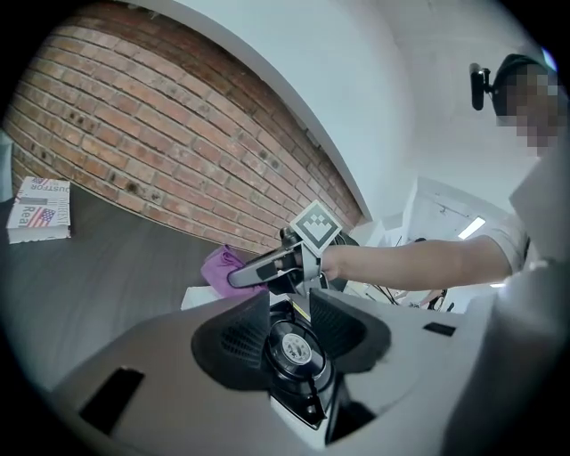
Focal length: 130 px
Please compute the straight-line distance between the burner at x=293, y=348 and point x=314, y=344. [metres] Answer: Approx. 0.057 metres
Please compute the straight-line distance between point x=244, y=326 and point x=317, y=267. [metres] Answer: Approx. 0.131 metres
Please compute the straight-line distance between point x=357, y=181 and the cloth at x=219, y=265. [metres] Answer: Approx. 0.861 metres
